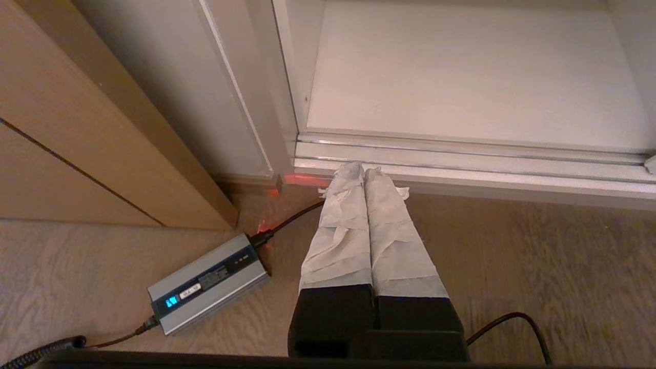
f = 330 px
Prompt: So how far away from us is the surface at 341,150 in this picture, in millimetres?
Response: That's 746 millimetres.

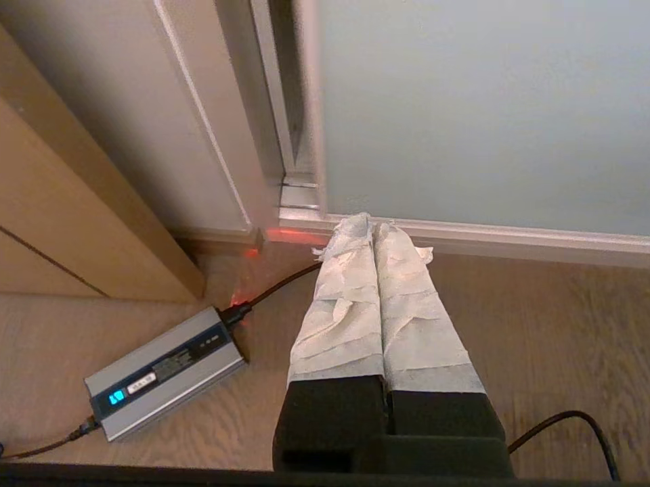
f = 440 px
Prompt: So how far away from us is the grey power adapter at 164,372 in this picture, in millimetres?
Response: That's 639 millimetres.

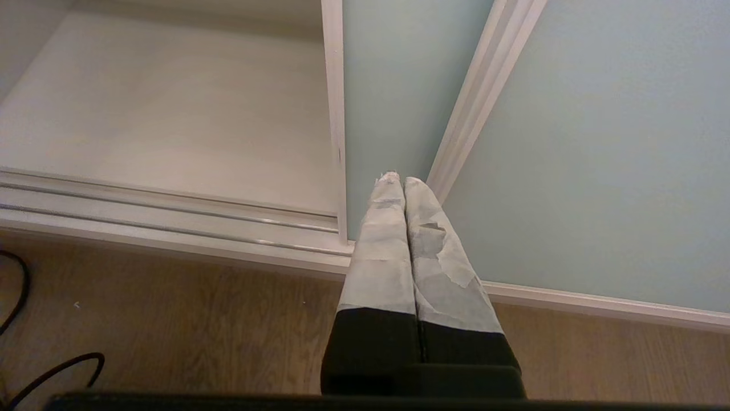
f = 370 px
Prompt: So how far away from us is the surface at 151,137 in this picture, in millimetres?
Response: That's 730 millimetres.

